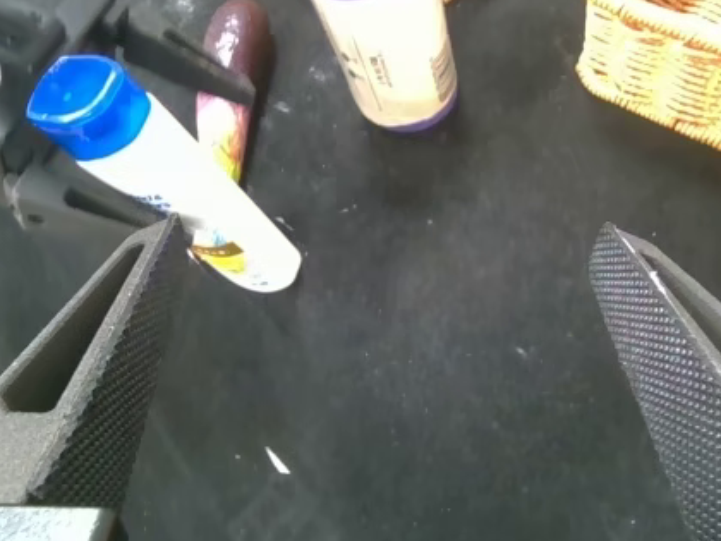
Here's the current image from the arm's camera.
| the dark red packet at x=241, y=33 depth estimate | 0.39 metres. |
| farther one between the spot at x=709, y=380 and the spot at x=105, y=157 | The spot at x=105, y=157. |
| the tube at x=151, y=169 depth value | 0.22 metres. |
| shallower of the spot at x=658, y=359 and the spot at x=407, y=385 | The spot at x=658, y=359. |
